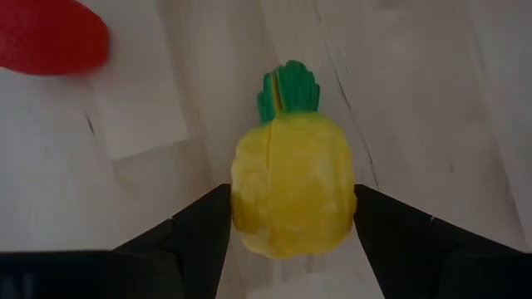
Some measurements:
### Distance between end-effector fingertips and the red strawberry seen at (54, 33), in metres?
0.117

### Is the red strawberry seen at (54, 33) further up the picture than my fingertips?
yes

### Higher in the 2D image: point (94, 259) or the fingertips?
the fingertips

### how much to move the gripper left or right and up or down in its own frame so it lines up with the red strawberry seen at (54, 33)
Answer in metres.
left 0.097 and up 0.064

